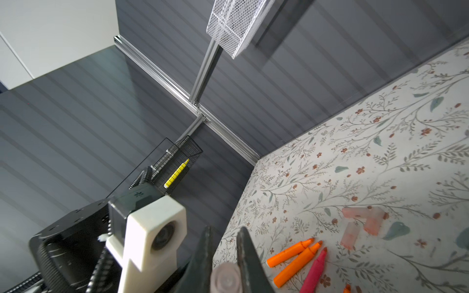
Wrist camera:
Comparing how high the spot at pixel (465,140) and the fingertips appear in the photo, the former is higher.
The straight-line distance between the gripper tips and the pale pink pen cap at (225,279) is 3.5 cm.
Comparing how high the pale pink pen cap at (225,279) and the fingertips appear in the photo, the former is lower.
